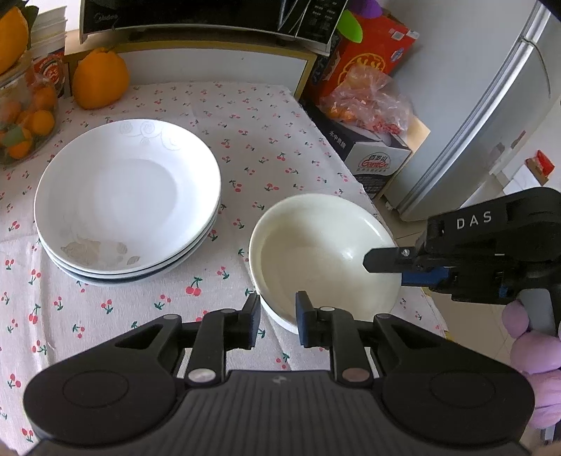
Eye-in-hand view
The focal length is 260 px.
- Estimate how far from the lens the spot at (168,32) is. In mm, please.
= 341
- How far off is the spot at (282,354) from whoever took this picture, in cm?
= 19.3
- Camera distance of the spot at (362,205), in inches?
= 12.7
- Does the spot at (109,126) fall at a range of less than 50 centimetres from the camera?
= Yep.
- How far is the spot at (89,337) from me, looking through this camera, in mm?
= 150
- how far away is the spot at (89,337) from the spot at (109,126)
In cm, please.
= 20.4
